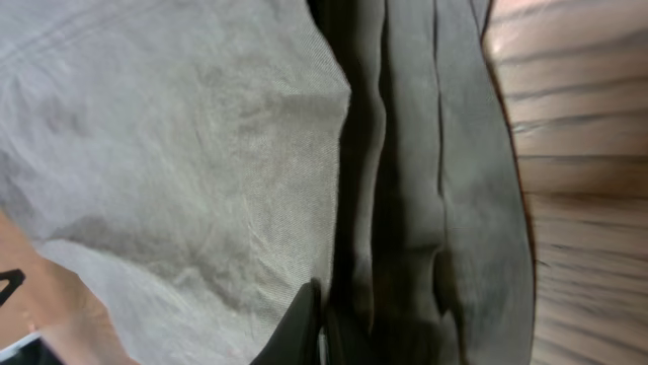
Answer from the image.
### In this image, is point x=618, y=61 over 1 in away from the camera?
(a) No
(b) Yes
(b) Yes

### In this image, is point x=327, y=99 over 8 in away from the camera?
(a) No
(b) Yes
(a) No

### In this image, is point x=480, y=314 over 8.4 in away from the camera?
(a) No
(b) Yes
(a) No

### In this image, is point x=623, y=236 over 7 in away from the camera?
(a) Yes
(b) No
(b) No

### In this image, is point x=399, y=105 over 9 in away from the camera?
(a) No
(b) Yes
(a) No

